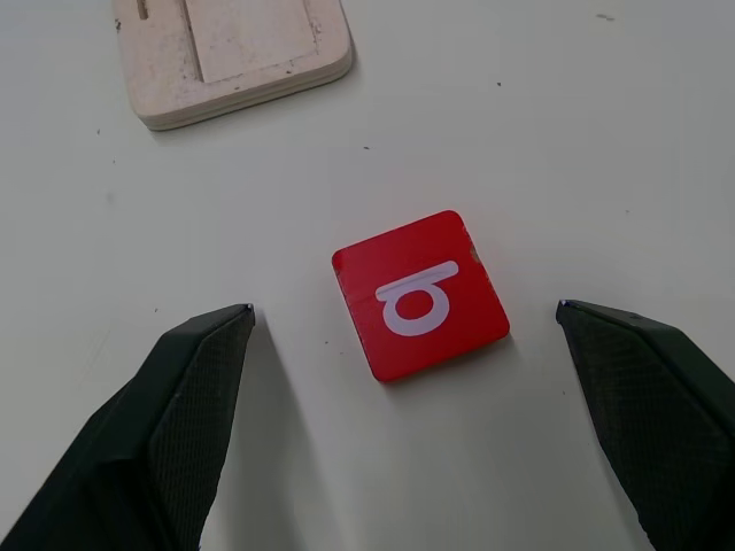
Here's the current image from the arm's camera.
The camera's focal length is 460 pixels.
Comparing the spot at <171, 155> with the spot at <453, 230>, the object at greater depth is the spot at <171, 155>.
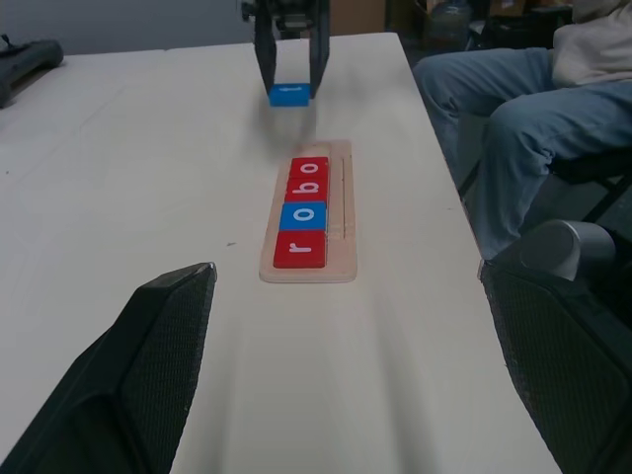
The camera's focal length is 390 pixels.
Comparing the spot at <569, 85> with the spot at <259, 50>, the object at greater depth is the spot at <569, 85>.
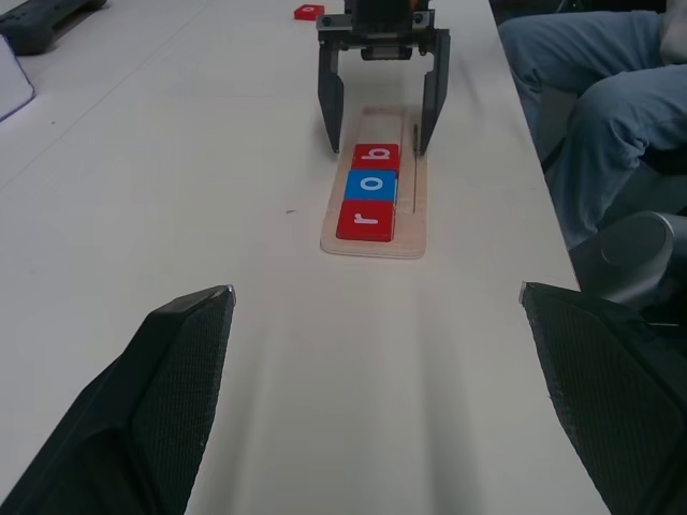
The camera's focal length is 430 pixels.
Comparing the spot at <58, 33> with the spot at <297, 417>, the object at greater depth is the spot at <58, 33>.
